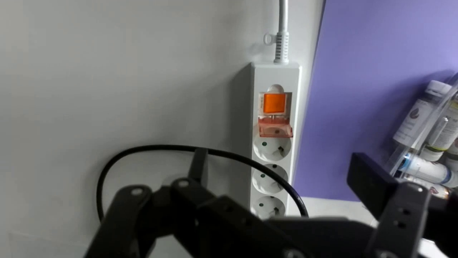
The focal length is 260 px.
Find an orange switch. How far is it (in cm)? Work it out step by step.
Position in the image: (274, 99)
Edge pixels: (263, 103), (285, 103)
Apparent span = 285 − 263 = 22 px
Real span ≈ 2.2 cm
Depth = focal length × real span / apparent span = 260 × 2.2 / 22 = 26.0 cm
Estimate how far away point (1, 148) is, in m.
0.352
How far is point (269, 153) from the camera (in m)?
0.291
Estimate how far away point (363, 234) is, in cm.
8.9
